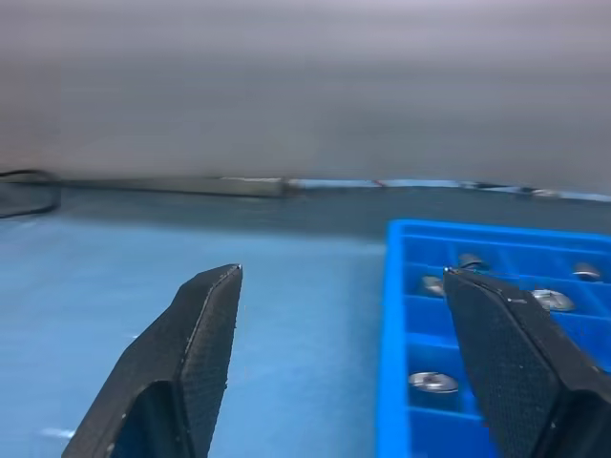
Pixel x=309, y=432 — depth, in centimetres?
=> It's roughly 22.9 cm from the lens.
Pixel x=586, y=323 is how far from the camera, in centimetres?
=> Roughly 27.6 cm.
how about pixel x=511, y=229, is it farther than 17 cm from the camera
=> yes
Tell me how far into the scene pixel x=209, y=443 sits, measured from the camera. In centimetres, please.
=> Maybe 7.5 cm.
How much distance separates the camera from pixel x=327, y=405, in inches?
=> It's about 9.8 in away.
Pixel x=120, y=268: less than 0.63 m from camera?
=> yes
